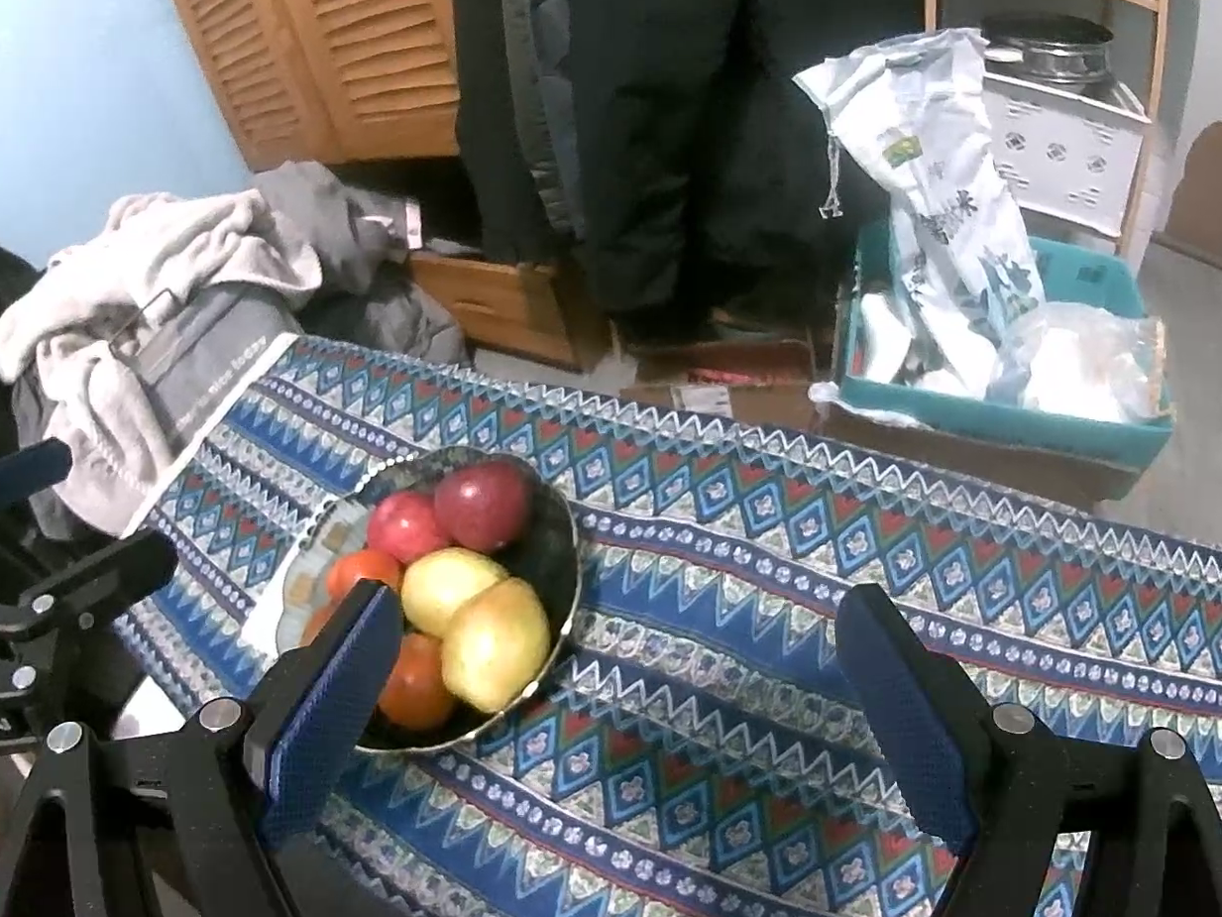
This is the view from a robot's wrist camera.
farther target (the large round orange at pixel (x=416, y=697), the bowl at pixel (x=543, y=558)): bowl
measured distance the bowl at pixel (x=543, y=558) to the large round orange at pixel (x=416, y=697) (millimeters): 137
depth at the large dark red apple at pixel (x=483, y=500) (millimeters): 399
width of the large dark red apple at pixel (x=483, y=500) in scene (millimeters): 68
